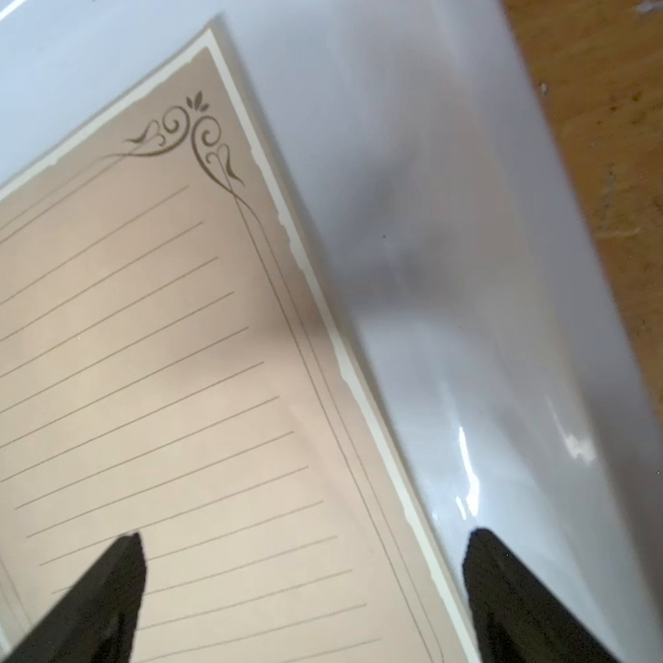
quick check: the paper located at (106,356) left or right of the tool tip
Left
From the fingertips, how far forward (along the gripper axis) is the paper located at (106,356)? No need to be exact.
Approximately 7 centimeters
